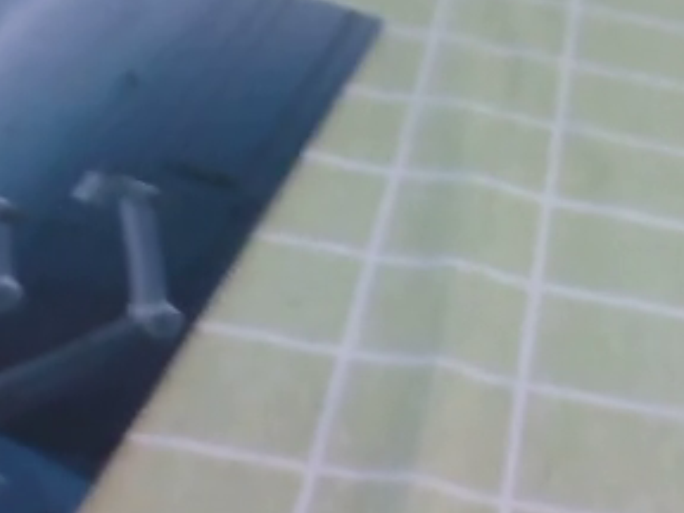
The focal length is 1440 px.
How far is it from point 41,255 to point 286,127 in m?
0.093

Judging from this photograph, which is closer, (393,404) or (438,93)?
(393,404)

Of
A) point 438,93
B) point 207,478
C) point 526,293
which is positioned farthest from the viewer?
point 438,93

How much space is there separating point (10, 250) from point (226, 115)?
8.8 cm

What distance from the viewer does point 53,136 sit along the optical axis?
17.00 inches

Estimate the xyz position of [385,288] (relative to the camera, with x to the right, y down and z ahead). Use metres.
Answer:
(0.012, 0.009, 0.399)

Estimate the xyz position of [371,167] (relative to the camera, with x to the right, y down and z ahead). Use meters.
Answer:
(0.009, -0.027, 0.440)

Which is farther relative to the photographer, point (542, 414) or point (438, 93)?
point (438, 93)

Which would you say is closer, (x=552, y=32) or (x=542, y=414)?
(x=542, y=414)

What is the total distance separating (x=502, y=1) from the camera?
523mm

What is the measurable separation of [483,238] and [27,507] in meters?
0.153

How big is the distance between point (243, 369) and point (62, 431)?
1.86 inches

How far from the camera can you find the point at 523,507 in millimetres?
346

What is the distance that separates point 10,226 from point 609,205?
17.6 centimetres

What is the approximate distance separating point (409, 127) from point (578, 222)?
0.214ft

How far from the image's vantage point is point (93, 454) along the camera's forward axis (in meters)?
0.345

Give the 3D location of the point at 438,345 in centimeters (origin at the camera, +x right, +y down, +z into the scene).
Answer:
(2.6, 2.4, 38.4)

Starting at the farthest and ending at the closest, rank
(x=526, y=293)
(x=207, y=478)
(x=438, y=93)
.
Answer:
(x=438, y=93), (x=526, y=293), (x=207, y=478)

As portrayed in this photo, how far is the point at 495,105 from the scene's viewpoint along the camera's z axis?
473 mm

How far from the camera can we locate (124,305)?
1.257 ft

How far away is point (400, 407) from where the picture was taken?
36.6cm

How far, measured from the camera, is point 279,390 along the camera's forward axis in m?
0.367

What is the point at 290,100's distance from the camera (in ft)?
1.510
